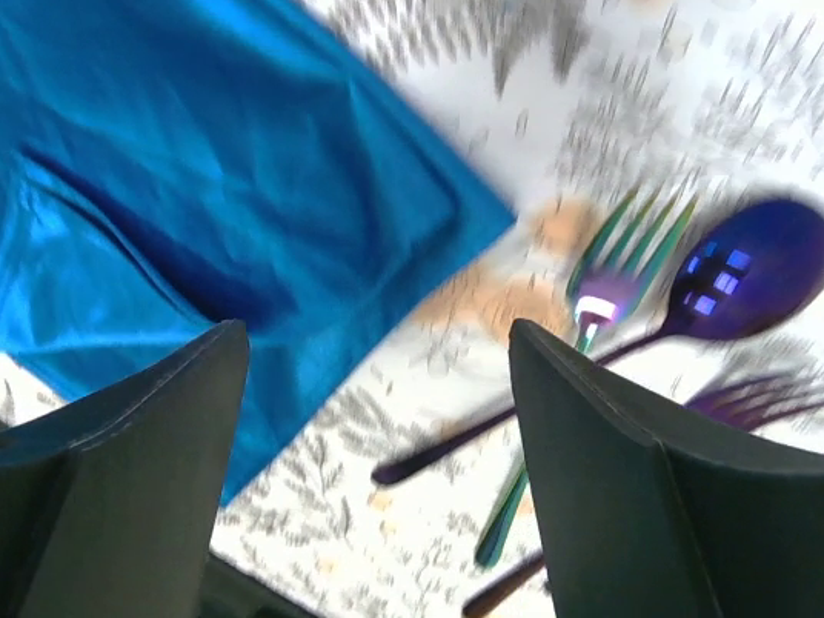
Does the hand's line of travel pass the iridescent fork near 612,272 at a distance of 4 cm or less? Write 1 for yes and 0 for no. 0
fingertips to the purple-blue spoon near 750,265, forward component along the approach axis only? No need to be exact. To be level with the purple-blue spoon near 750,265, the gripper must still advance 3 cm.
to reach the purple-blue spoon near 750,265 do the jaws go right? Write 1 for yes and 0 for no. 1
